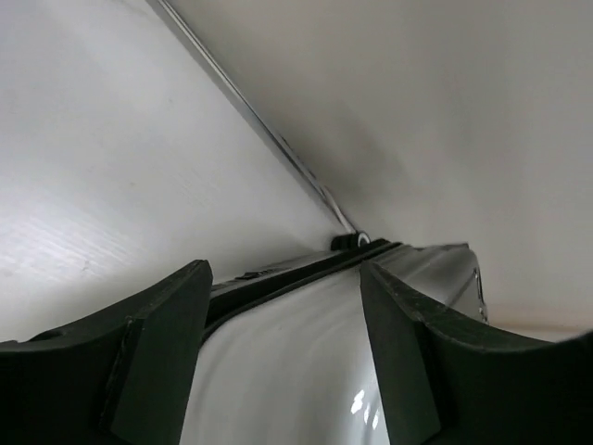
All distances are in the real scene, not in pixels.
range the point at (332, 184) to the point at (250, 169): 181 mm
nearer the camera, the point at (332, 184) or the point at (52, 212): the point at (52, 212)
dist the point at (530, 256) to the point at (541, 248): 32 mm
